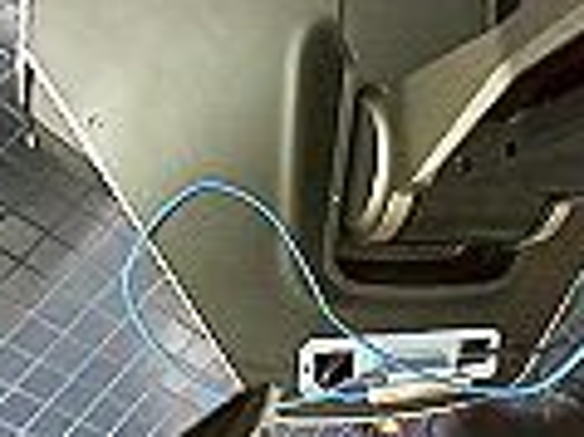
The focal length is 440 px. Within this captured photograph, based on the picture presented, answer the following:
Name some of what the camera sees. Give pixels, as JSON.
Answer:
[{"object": "blue cable", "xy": [272, 218]}]

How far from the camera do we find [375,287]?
0.37 m

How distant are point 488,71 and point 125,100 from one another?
249 millimetres

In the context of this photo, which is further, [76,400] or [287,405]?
[76,400]

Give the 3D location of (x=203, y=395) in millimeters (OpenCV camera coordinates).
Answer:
(-147, 296, 745)

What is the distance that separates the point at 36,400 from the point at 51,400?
0.02 meters

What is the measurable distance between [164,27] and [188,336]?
0.51 meters

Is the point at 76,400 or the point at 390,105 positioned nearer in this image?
the point at 390,105

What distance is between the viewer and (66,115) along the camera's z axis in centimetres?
32.6

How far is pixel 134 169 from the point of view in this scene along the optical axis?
0.34m

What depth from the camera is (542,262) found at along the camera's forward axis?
17.94 inches

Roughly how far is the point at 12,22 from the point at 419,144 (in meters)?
0.56

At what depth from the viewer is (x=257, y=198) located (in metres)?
0.36

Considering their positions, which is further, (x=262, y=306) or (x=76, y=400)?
(x=76, y=400)

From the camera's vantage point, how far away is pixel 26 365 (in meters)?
0.67

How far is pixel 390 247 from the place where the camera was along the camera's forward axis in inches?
17.01

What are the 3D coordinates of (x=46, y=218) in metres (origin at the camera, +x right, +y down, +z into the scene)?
(-0.334, 0.001, 0.636)

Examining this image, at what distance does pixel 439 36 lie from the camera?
43.1 cm
